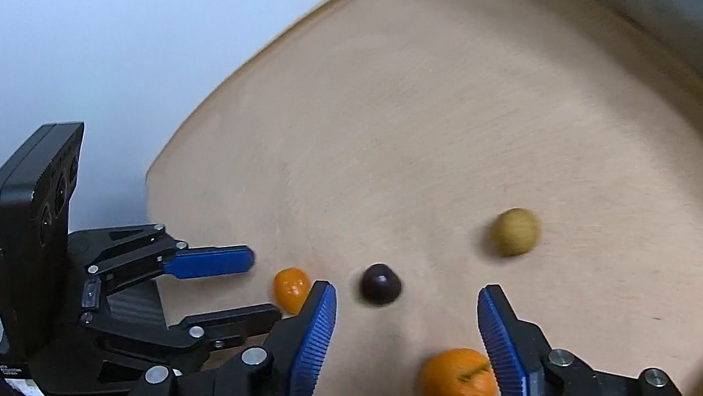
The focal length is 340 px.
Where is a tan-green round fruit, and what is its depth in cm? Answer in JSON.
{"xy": [516, 228], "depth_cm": 15.9}
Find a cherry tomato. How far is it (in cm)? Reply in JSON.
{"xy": [291, 283], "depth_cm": 18.7}
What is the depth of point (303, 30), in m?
0.283
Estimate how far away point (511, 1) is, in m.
0.220
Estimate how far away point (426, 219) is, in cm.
18.9
